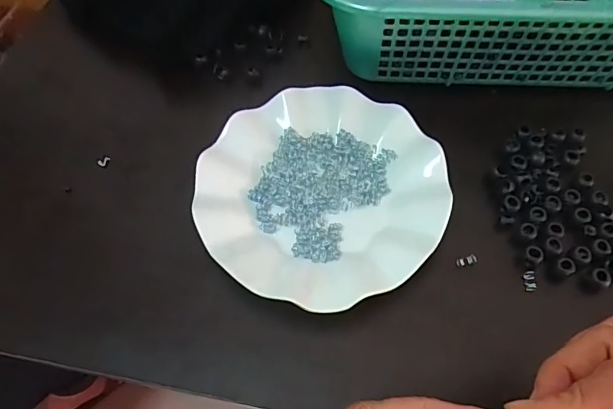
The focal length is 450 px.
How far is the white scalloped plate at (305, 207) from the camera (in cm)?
33.9
